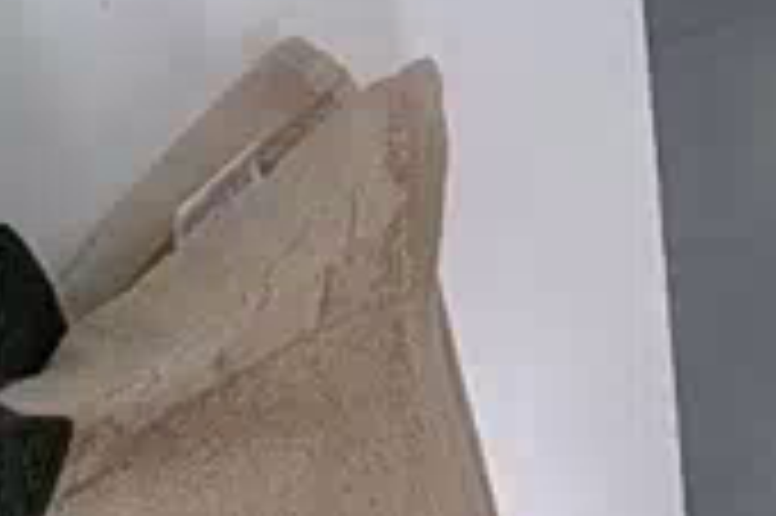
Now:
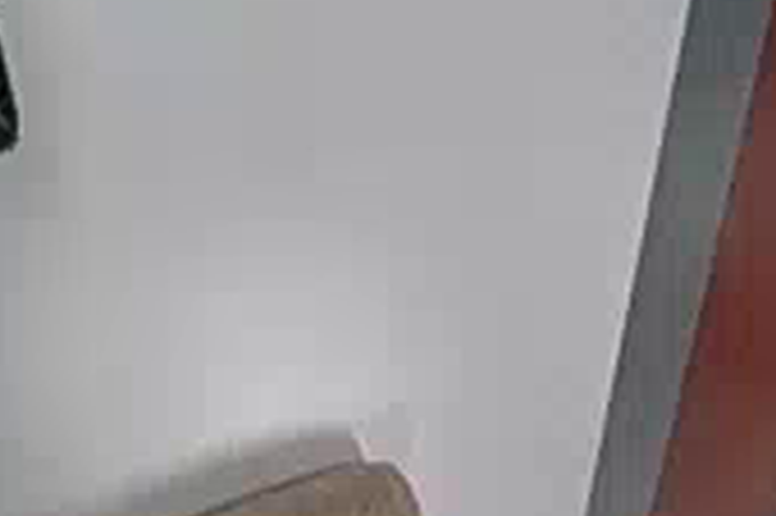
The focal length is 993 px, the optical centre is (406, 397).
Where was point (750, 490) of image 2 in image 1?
out of view
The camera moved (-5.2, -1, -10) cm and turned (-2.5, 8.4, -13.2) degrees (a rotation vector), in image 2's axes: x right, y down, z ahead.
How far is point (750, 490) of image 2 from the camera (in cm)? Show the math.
Same point in image 1: out of view, so can't triangulate
Depth by eye ≈ 277.2 cm
